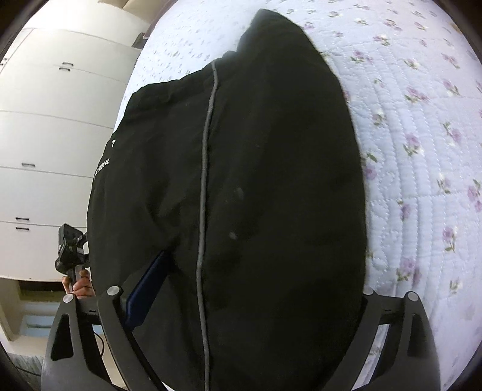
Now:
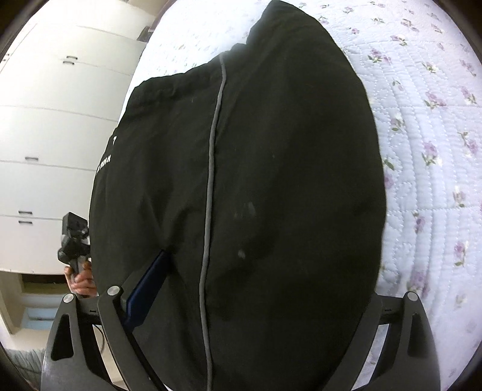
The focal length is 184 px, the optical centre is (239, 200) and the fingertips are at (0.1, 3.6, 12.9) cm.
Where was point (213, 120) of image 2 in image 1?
[206, 122]
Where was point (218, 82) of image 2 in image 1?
[210, 87]
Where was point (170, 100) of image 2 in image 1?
[166, 105]
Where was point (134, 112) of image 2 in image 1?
[132, 117]
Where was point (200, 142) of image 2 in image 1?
[194, 142]
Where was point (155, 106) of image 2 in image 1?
[152, 111]
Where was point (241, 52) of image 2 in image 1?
[231, 59]
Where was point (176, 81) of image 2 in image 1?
[171, 87]
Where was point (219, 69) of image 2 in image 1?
[212, 75]
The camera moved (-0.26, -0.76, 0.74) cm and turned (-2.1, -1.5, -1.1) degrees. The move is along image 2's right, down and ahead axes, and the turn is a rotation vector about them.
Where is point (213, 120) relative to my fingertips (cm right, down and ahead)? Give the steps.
In image 1: (206, 122)
Lens distortion: small
With the camera's turn undone = (206, 122) rotated by (2.1, 1.5, 1.1) degrees = (212, 114)
Disparity in y = 114 - 120 = -6 px, too small to triangulate
Estimated depth: about 11.0 cm
Right of the camera: about -1.7 cm
Down from the camera: about -5.2 cm
Offset = (right, down, depth) - fingertips = (-1.7, -5.2, 11.0) - (0.1, 3.6, 12.9) = (-1.8, -8.8, -1.9) cm
Is that point where the fingertips would close? no
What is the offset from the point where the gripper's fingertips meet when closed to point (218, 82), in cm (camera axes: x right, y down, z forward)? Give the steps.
In image 1: (210, 87)
Lens distortion: too large to triangulate
Estimated depth: about 11.7 cm
Right of the camera: about -1.6 cm
Down from the camera: about -8.9 cm
Offset = (right, down, depth) - fingertips = (-1.6, -8.9, 11.7) - (0.1, 3.6, 12.9) = (-1.7, -12.5, -1.2) cm
Is that point where the fingertips would close? no
